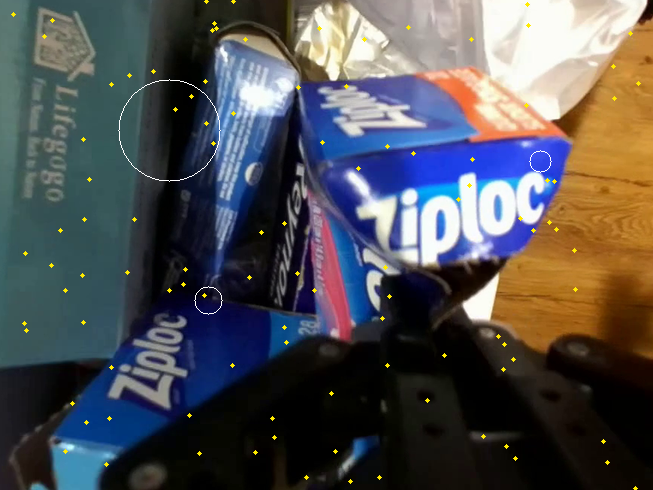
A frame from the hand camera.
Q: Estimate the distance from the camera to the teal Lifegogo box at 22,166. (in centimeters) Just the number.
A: 19.0
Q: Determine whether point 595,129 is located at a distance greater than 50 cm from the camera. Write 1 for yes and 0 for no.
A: 1
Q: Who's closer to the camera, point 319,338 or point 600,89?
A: point 319,338
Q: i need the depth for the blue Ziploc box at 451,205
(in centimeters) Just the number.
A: 11.9
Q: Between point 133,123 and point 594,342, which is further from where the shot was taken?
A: point 133,123
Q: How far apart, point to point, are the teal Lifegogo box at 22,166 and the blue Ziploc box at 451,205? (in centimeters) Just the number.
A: 15.1
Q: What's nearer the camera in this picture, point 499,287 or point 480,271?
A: point 480,271
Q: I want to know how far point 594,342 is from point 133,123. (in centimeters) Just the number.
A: 18.2
